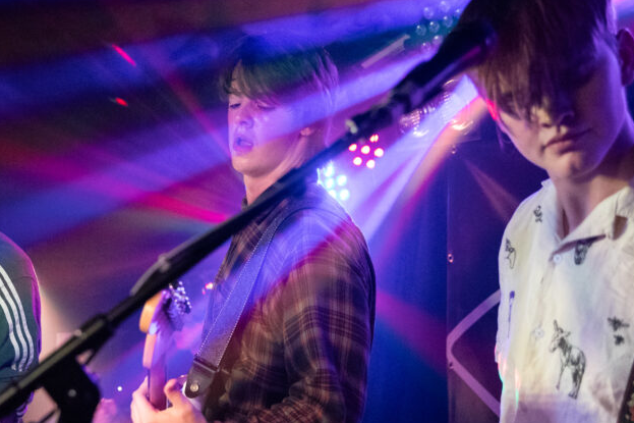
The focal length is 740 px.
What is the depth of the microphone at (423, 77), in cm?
130.7
